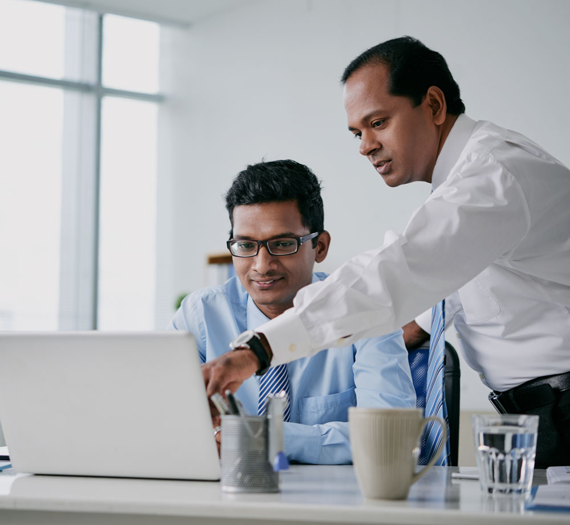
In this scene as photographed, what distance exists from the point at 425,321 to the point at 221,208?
3.59 m

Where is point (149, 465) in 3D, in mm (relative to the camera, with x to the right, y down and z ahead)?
(-208, 312, 1081)

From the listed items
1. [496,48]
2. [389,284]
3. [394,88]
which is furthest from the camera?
[496,48]

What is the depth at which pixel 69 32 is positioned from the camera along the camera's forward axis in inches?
221

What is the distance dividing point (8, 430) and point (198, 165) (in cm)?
456

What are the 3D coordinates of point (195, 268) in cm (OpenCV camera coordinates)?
(-70, 5, 556)

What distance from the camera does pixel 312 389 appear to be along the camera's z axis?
1672 mm

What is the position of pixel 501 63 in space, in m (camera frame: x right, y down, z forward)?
(1.10, -1.01, 3.57)

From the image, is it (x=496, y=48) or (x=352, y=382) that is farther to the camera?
(x=496, y=48)

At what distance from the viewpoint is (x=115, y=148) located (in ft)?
18.7

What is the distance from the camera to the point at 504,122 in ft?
11.5

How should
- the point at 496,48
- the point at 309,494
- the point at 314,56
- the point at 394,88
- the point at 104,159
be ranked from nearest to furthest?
the point at 309,494 < the point at 394,88 < the point at 496,48 < the point at 314,56 < the point at 104,159

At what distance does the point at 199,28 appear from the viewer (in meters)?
5.70

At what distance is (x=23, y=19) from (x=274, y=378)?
188 inches

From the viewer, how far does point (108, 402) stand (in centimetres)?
106

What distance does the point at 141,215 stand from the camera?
574cm

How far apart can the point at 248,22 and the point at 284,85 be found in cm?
70

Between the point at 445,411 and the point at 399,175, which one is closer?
the point at 445,411

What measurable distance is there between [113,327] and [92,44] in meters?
2.29

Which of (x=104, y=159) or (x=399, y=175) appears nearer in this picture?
(x=399, y=175)

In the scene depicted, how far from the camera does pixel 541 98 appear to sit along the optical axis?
3.39 metres

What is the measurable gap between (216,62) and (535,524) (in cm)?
512

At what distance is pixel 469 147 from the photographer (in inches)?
55.7
